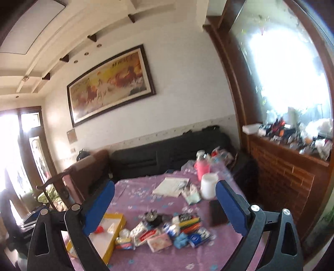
The range from the camera to the dark phone at <218, 213> is 0.463 m.
Of the pair pixel <134, 162> and the white jar at <209, 185>, the one farther out is pixel <134, 162>.
Along the camera's viewing axis, pixel <66, 173> is 0.944 m out.
Looking through the camera, pixel <82, 84> is about 1.993 m away.
Between pixel <267, 166> and pixel <221, 209>, the object deeper in the scene is pixel <267, 166>.
As the crow flies, pixel <134, 162> to the dark phone at <218, 213> is 1.638 m.
The range from the camera to pixel <111, 167> is 2.022 m.
Straight-line distance, pixel <267, 166> to the white jar at <209, 185>: 0.788 m.
